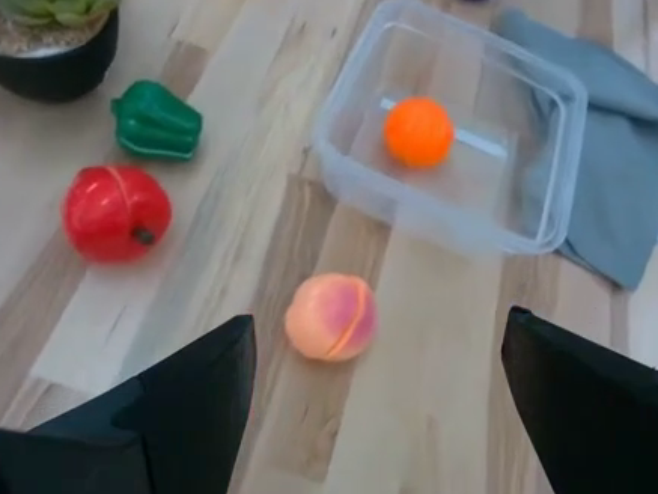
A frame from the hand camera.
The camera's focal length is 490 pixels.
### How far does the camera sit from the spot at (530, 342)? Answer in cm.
9.1

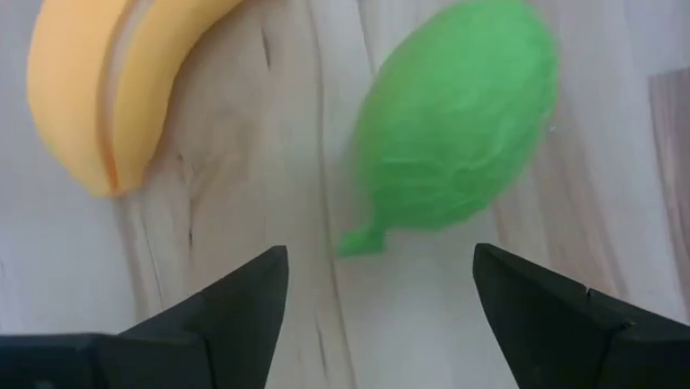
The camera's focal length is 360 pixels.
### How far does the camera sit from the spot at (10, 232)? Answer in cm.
12.5

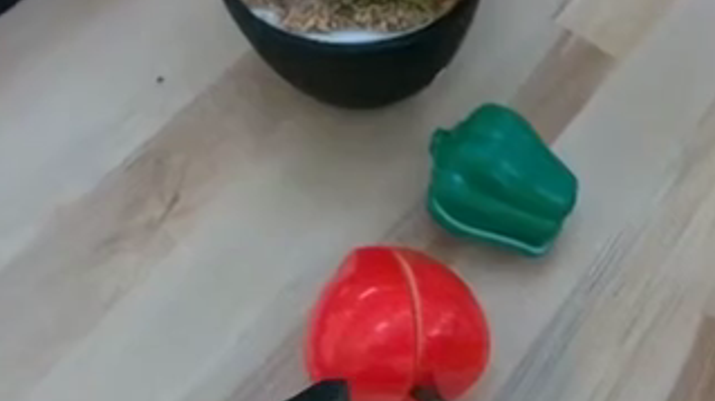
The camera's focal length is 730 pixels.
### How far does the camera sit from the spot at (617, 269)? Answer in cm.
27.4

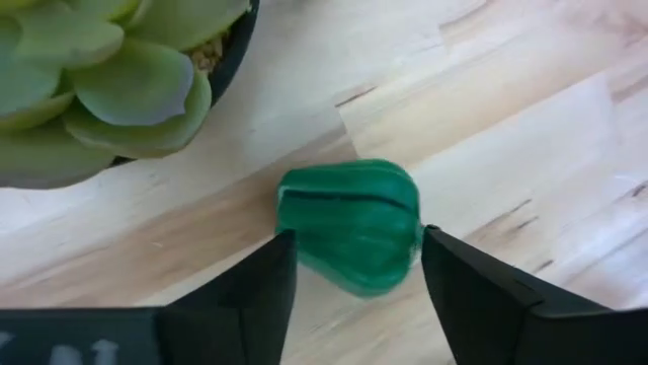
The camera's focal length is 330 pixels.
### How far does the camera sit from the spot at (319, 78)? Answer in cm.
14.1

